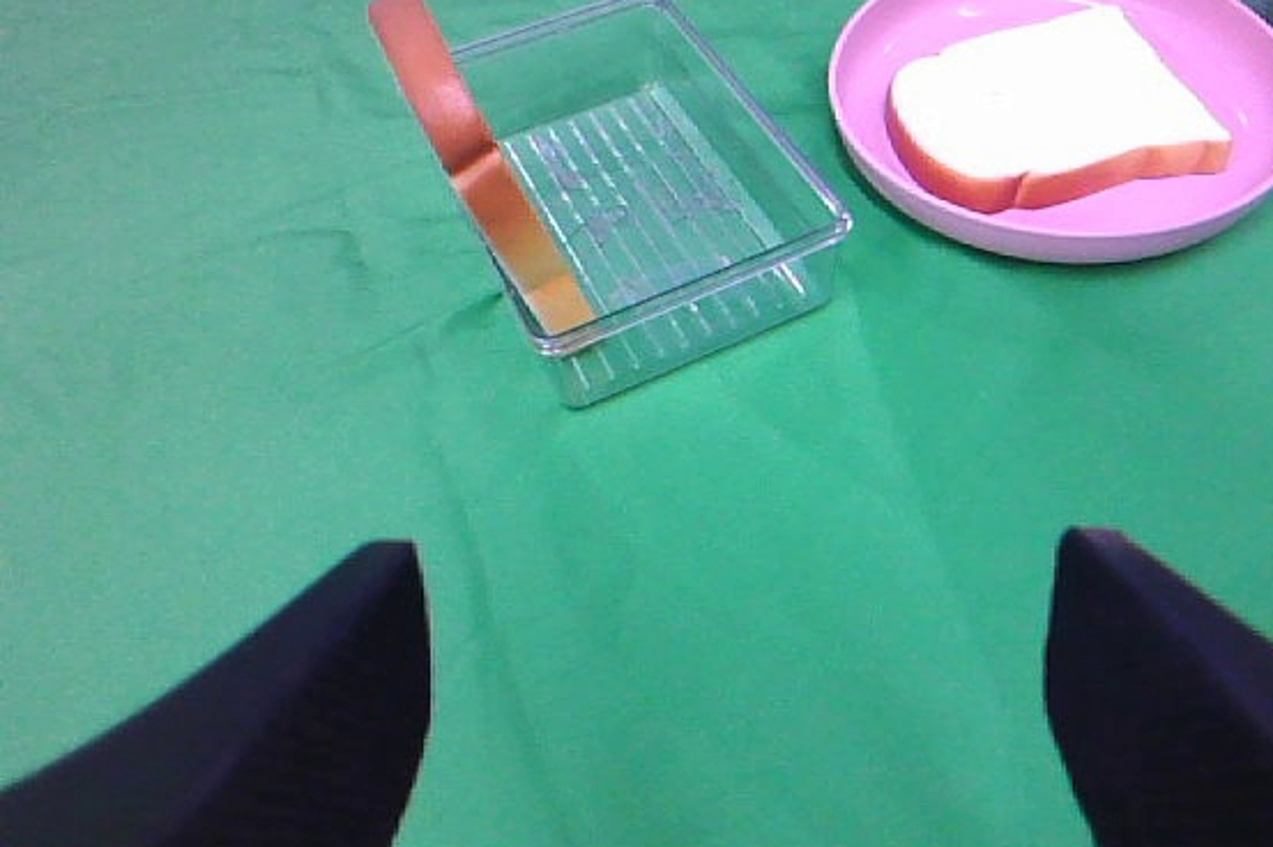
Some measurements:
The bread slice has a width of 13.2 cm.
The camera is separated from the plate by 54.8 cm.
